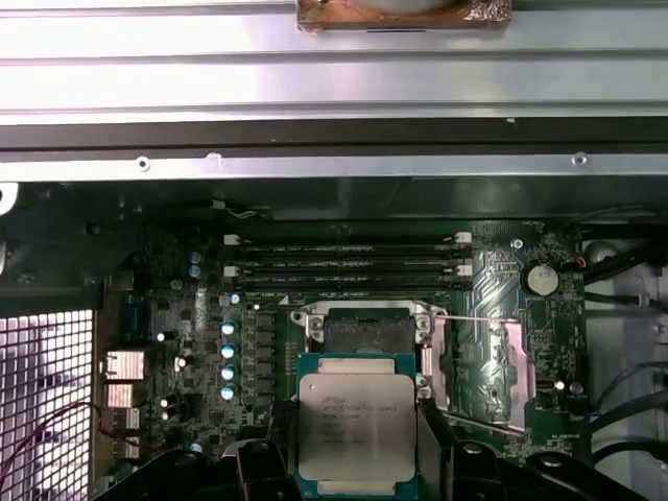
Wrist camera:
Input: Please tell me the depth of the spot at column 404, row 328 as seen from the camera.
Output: 26.9 cm
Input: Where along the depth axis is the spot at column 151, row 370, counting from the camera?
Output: 26.2 cm
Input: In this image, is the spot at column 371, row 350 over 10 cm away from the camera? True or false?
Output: true
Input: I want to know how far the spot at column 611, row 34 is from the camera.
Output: 30.0 cm
